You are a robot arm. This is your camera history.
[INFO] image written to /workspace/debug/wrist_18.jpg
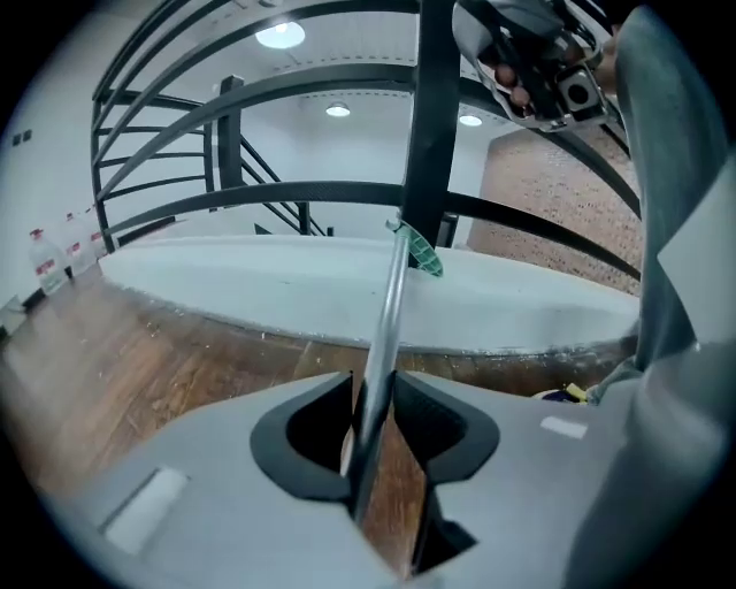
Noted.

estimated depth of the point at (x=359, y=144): 4.02 m.
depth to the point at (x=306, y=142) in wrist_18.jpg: 3.83 m.
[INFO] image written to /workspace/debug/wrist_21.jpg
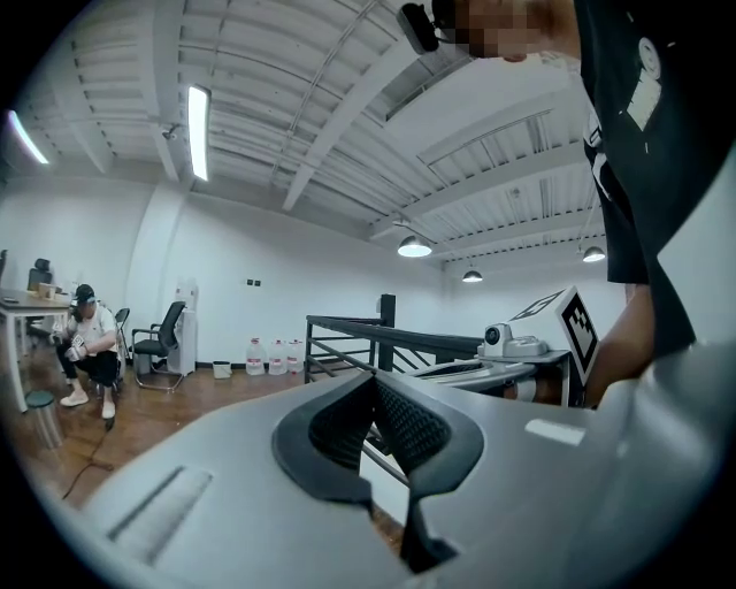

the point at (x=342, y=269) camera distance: 3.19 m.
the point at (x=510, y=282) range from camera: 4.26 m.
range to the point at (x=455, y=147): 1.32 m.
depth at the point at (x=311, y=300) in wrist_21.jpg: 2.80 m.
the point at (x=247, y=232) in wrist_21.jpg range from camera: 2.21 m.
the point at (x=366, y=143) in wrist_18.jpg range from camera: 4.01 m.
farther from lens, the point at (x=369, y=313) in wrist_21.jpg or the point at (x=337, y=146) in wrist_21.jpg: The point at (x=369, y=313) in wrist_21.jpg.
